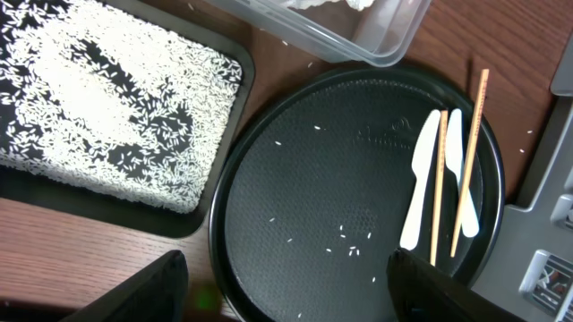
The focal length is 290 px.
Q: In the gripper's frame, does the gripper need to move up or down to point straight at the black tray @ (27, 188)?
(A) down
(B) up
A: (A)
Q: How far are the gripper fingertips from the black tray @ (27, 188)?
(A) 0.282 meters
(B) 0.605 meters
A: (A)
